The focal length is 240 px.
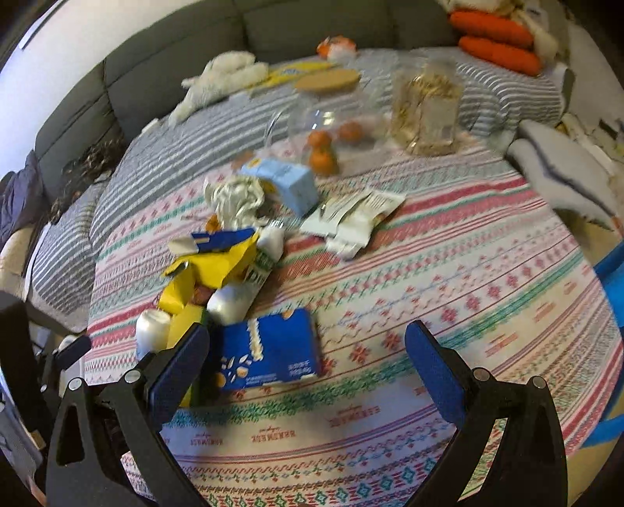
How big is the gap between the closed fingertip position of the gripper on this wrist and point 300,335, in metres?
0.06

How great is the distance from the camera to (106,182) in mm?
533

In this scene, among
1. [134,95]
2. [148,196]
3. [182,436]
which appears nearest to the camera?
[182,436]

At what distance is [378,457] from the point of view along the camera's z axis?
13.2 cm

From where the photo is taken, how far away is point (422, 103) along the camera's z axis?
23.3cm

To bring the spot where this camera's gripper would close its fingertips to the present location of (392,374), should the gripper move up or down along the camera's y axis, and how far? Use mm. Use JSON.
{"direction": "down", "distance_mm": 57}

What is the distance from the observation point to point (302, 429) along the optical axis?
6.30 inches

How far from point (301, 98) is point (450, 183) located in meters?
0.21

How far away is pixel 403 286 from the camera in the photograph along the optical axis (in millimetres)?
207

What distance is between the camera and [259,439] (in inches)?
6.33

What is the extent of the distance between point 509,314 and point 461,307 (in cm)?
5.6

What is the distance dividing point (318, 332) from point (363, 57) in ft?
2.45

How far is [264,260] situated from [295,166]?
107 mm

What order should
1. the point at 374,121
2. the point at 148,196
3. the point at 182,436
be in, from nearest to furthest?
the point at 182,436 → the point at 374,121 → the point at 148,196

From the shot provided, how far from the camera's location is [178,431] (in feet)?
0.56

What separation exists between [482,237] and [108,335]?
0.51 m

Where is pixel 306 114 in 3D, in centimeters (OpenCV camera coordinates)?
(0.0, -17.3, 25.3)

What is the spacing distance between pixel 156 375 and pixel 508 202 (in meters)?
0.37

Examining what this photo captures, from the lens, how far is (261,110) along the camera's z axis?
1.218 feet

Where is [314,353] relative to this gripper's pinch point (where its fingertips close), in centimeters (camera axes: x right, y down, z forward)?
(0.5, 3.7, 4.5)

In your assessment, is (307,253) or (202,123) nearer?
(307,253)

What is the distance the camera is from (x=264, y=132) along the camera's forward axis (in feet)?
1.23

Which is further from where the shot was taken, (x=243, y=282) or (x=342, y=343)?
(x=243, y=282)

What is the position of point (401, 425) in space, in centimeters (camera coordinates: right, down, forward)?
(7.4, 13.0, 14.3)

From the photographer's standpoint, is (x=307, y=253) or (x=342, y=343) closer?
(x=342, y=343)

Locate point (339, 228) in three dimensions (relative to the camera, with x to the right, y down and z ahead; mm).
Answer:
(32, -28, 228)

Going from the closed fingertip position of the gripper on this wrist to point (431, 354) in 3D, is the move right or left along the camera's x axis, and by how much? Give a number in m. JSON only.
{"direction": "right", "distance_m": 0.050}
